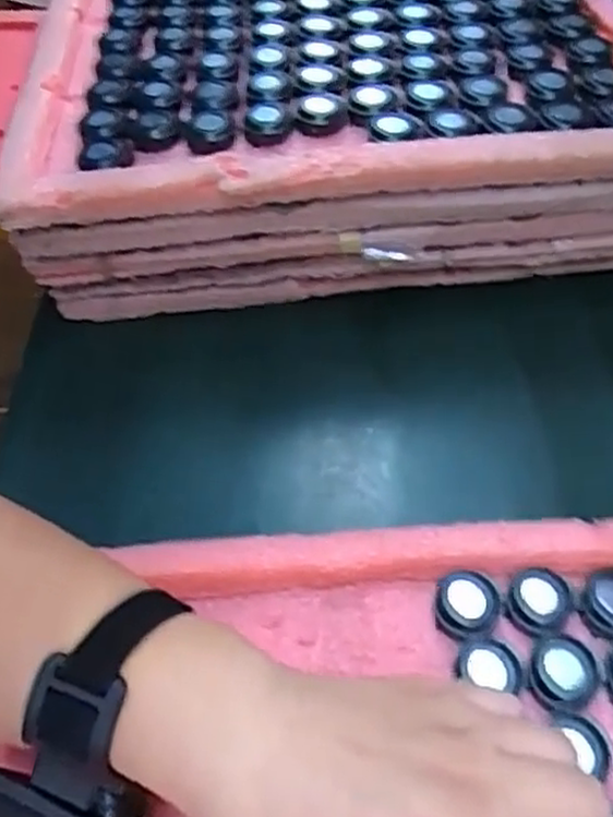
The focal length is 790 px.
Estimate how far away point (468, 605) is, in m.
0.339
